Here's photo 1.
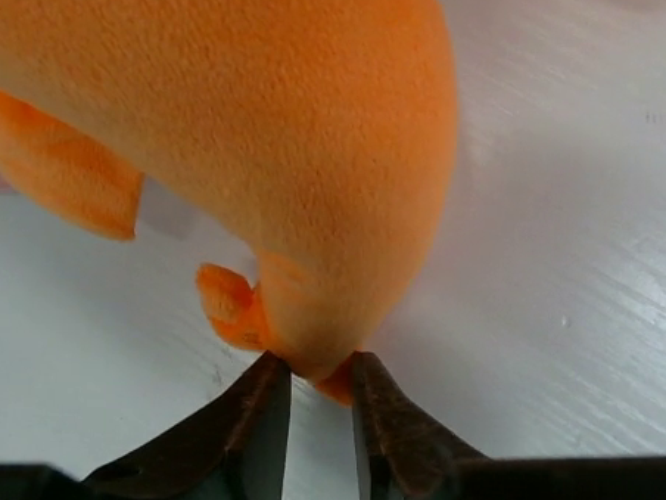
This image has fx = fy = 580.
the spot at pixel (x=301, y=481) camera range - 163 millimetres
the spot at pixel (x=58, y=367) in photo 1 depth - 180 millimetres
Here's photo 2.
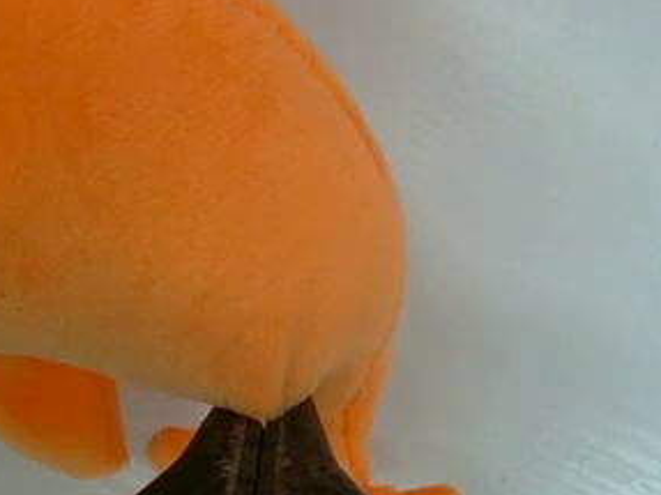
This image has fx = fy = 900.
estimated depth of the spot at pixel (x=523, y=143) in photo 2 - 215 millimetres
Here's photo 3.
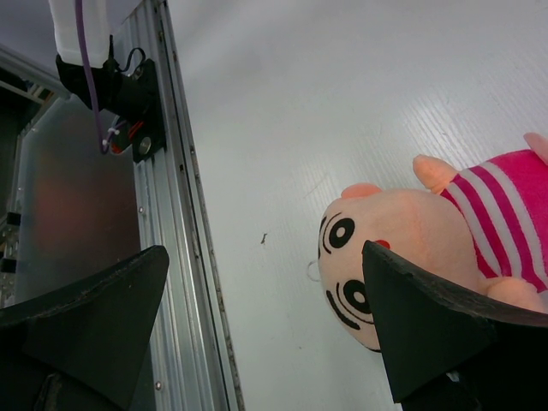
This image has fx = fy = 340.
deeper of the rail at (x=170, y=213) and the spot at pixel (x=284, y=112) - the rail at (x=170, y=213)
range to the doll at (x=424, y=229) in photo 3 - 190 millimetres
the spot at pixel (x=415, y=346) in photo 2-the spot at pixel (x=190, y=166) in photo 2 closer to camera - the spot at pixel (x=190, y=166) in photo 2
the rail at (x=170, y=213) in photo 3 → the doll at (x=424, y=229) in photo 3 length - 356 millimetres
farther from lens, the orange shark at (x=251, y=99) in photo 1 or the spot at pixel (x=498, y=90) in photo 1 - the spot at pixel (x=498, y=90) in photo 1
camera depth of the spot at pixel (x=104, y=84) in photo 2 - 121 millimetres
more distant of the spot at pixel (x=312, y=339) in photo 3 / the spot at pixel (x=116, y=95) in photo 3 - the spot at pixel (x=116, y=95) in photo 3
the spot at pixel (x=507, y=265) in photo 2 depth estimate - 211 millimetres
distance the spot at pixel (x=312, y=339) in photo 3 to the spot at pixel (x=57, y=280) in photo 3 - 518 millimetres
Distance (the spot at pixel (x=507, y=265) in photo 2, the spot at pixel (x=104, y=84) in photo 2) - 118 millimetres
